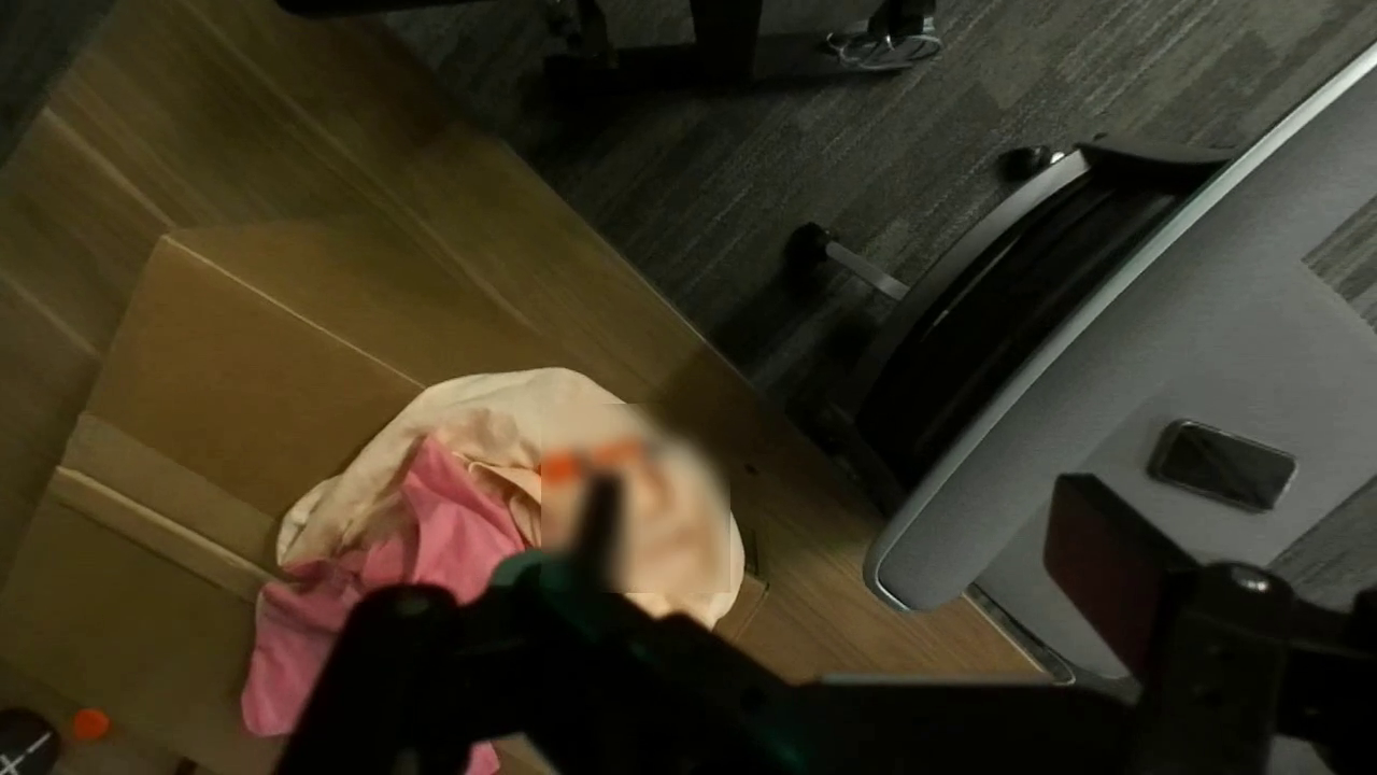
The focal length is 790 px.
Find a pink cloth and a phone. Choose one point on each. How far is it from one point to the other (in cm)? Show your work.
Pink cloth: pixel (446, 550), depth ≈ 45.1 cm
Phone: pixel (1231, 469), depth ≈ 92.9 cm
Offset in the image plane ≈ 77.4 cm
Depth offset = 92.9 - 45.1 = 47.8 cm
Straight-line distance = √(offset in the image plane² + depth offset²) = √(77.4² + 47.8²) = 91.0 cm
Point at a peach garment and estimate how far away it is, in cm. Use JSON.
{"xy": [504, 418], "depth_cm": 49.9}
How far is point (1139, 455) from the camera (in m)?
0.940
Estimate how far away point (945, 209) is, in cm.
143.2
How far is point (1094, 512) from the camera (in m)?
0.143
